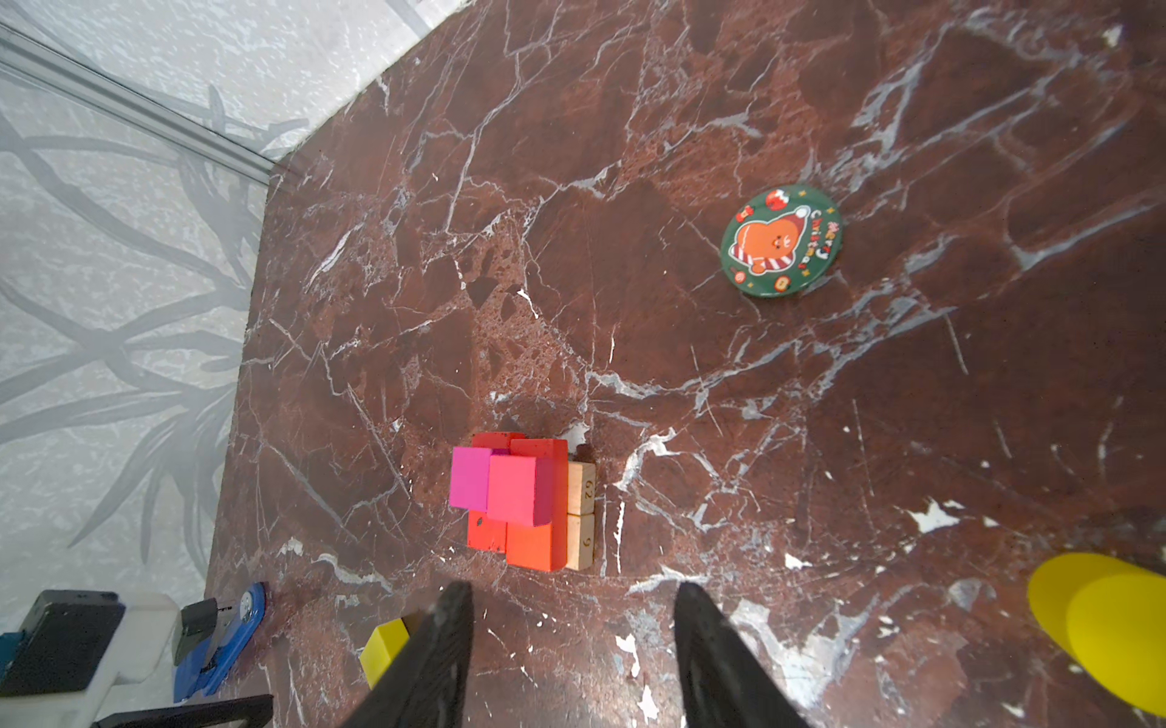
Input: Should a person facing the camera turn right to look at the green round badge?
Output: no
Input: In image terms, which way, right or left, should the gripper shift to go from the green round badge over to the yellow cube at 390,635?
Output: left
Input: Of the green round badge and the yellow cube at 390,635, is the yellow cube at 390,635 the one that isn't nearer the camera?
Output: yes
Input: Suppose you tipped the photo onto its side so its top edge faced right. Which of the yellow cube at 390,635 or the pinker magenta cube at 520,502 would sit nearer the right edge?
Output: the pinker magenta cube
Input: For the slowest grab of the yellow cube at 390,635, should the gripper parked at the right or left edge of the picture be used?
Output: right
